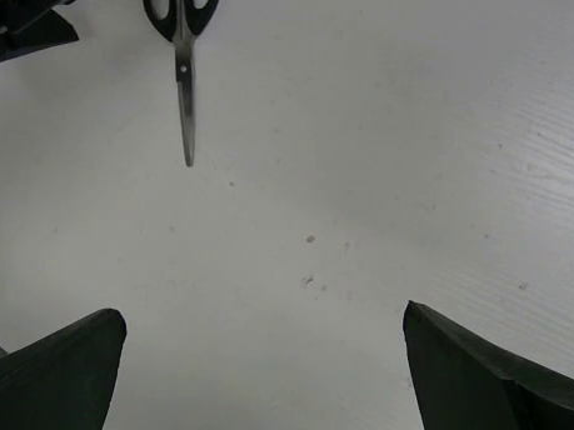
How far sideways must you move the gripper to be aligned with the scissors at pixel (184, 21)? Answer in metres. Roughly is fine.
left 0.06 metres
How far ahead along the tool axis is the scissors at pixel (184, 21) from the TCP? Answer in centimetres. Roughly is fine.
28 centimetres
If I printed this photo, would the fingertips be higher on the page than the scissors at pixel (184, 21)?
no
